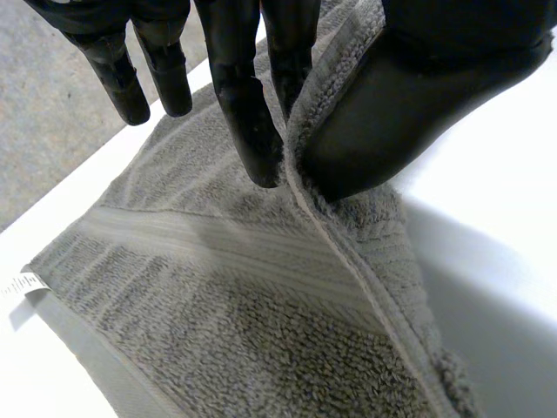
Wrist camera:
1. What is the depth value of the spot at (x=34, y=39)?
0.562 m.
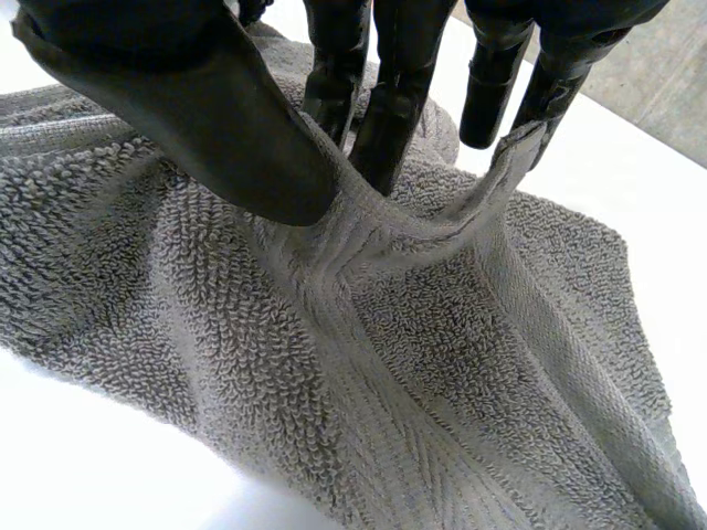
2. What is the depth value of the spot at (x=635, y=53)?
0.620 m.
